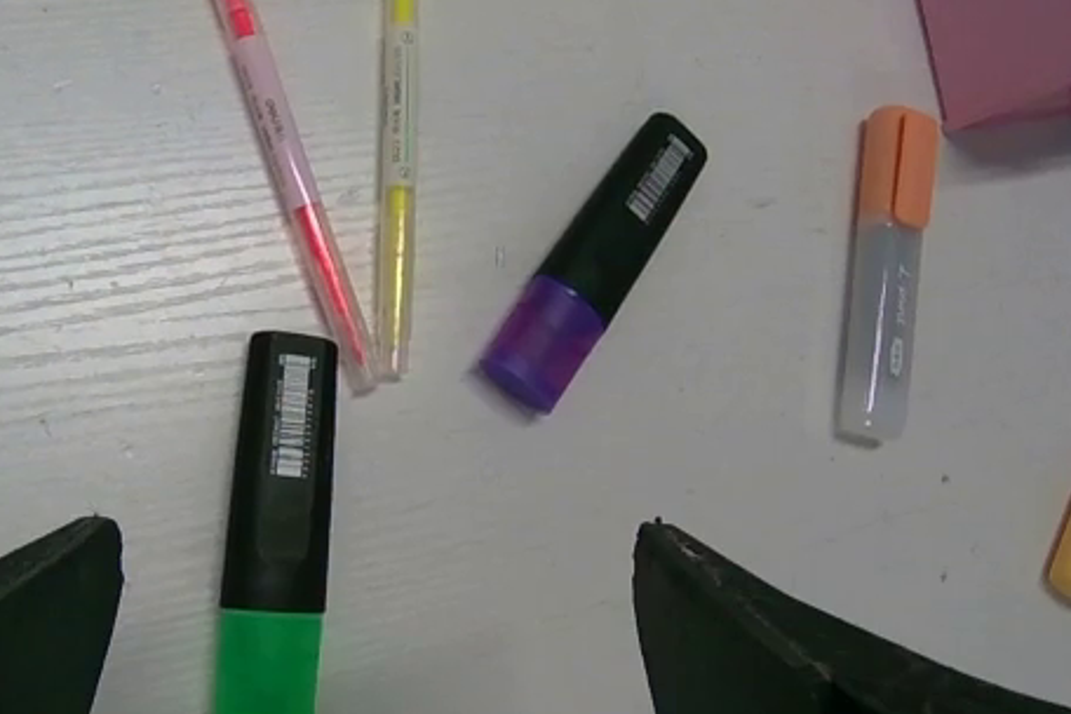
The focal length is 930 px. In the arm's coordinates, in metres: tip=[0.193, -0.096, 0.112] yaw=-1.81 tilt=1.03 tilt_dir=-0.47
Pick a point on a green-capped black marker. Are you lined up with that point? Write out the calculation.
Green-capped black marker: at (275, 534)
Spot straight below the gripper: (259, 539)
Gap right in the picture ≈ 0.004 m
Gap up in the picture ≈ 0.001 m
Picture right, in the arm's axes = (cos(yaw), sin(yaw)) = (cos(-1.81), sin(-1.81)) = (-0.237, -0.972)
Picture up, in the arm's axes = (-sin(yaw), cos(yaw)) = (0.972, -0.237)
Move = gap right * picture right + gap up * picture up = 0.004 * (-0.237, -0.972) + 0.001 * (0.972, -0.237) = (0.000, -0.004) m
New position = tip + move = (0.193, -0.096) + (0.000, -0.004) = (0.193, -0.100) m
Length of the move = sqrt(0.000^2 + (-0.004)^2) = 0.004 m
Lined up (within 0.02 m)? 0.004 < 0.02, so yes
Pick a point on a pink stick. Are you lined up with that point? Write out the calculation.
Pink stick: at (275, 125)
Spot straight below the gripper: (259, 539)
Gap right in the picture ≈ 0.003 m
Gap up in the picture ≈ 0.113 m
Picture right, in the arm's axes = (cos(yaw), sin(yaw)) = (cos(-1.81), sin(-1.81)) = (-0.237, -0.972)
Picture up, in the arm's axes = (-sin(yaw), cos(yaw)) = (0.972, -0.237)
Move = gap right * picture right + gap up * picture up = 0.003 * (-0.237, -0.972) + 0.113 * (0.972, -0.237) = (0.109, -0.030) m
New position = tip + move = (0.193, -0.096) + (0.109, -0.030) = (0.302, -0.126) m
Length of the move = sqrt(0.109^2 + (-0.030)^2) = 0.113 m
Lined up (within 0.02 m)? 0.113 >= 0.02, so no
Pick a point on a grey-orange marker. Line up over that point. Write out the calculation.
Grey-orange marker: at (886, 271)
Spot straight below the gripper: (259, 539)
Gap right in the picture ≈ 0.212 m
Gap up in the picture ≈ 0.092 m
Picture right, in the arm's axes = (cos(yaw), sin(yaw)) = (cos(-1.81), sin(-1.81)) = (-0.237, -0.972)
Picture up, in the arm's axes = (-sin(yaw), cos(yaw)) = (0.972, -0.237)
Move = gap right * picture right + gap up * picture up = 0.212 * (-0.237, -0.972) + 0.092 * (0.972, -0.237) = (0.039, -0.228) m
New position = tip + move = (0.193, -0.096) + (0.039, -0.228) = (0.232, -0.324) m
Length of the move = sqrt(0.039^2 + (-0.228)^2) = 0.231 m
Lined up before moving (within 0.02 m)? 0.231 >= 0.02, so no
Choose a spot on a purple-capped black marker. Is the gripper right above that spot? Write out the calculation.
Purple-capped black marker: at (597, 259)
Spot straight below the gripper: (259, 539)
Gap right in the picture ≈ 0.097 m
Gap up in the picture ≈ 0.082 m
Picture right, in the arm's axes = (cos(yaw), sin(yaw)) = (cos(-1.81), sin(-1.81)) = (-0.237, -0.972)
Picture up, in the arm's axes = (-sin(yaw), cos(yaw)) = (0.972, -0.237)
Move = gap right * picture right + gap up * picture up = 0.097 * (-0.237, -0.972) + 0.082 * (0.972, -0.237) = (0.057, -0.114) m
New position = tip + move = (0.193, -0.096) + (0.057, -0.114) = (0.250, -0.210) m
Length of the move = sqrt(0.057^2 + (-0.114)^2) = 0.127 m
Lined up (within 0.02 m)? 0.127 >= 0.02, so no
